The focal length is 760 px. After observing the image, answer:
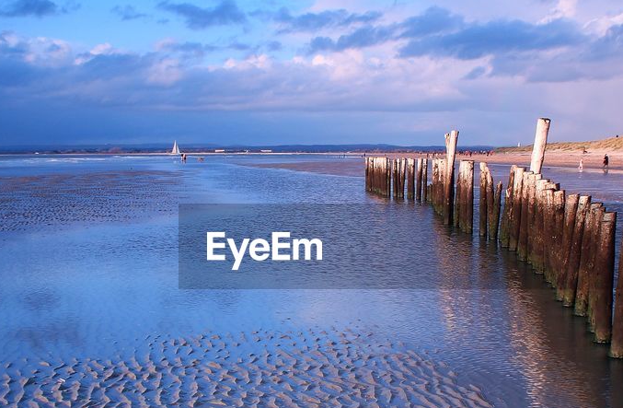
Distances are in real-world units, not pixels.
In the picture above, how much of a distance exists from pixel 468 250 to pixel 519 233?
1.67 meters

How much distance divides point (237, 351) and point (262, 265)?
5.97 m

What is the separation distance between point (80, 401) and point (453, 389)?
369cm

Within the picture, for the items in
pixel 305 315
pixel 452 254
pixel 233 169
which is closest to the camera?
pixel 305 315

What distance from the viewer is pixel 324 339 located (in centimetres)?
957

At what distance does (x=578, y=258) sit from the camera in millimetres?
11170

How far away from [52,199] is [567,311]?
85.6ft

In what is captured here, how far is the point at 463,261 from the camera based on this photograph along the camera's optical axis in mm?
15503

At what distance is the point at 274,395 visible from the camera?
751 cm

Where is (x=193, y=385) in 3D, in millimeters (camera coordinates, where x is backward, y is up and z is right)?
(-7858, -1888, -1217)

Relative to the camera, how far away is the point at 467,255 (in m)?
16.3

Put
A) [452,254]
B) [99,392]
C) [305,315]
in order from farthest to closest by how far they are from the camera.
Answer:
[452,254]
[305,315]
[99,392]

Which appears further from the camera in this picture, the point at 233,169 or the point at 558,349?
the point at 233,169

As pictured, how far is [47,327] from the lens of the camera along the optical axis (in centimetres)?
1031

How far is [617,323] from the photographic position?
870cm

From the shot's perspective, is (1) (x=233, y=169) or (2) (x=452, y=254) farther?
(1) (x=233, y=169)

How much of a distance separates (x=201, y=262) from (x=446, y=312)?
6.10 metres

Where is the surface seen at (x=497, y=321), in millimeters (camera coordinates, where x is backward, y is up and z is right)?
(-10468, -1663, 2623)

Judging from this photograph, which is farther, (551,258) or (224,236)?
(224,236)

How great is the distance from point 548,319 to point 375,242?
7.78 meters

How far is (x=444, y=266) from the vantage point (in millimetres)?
14855

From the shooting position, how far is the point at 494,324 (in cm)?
1031

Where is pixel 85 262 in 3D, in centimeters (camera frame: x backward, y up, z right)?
(-1549, -120, -453)
